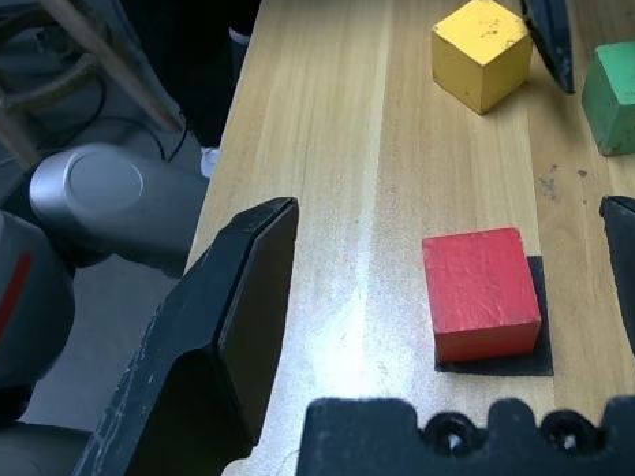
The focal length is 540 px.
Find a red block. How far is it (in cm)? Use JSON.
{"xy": [481, 292], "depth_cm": 19.5}
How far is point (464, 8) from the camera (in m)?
0.284
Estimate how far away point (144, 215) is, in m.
0.457
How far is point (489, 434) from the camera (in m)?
0.060
